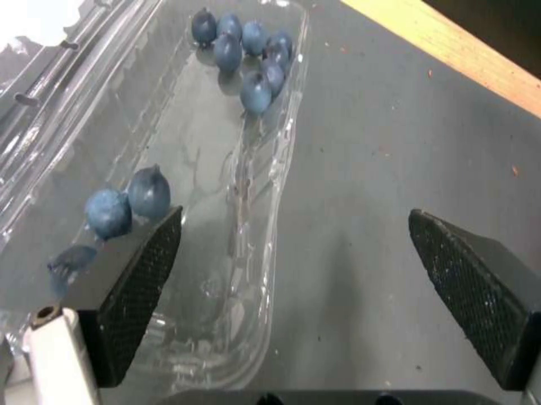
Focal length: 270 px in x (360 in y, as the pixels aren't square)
Operator: If you measured straight from point column 452, row 81 to point column 286, row 345 with a ruler, what would you get?
Robot: 276 millimetres
Operator: Find the real distance, not the image one, between point column 525, row 385 and point column 224, row 378.
Robot: 104 millimetres
Operator: I want to know how far point column 271, row 279 is from the camera.
Robot: 147 millimetres
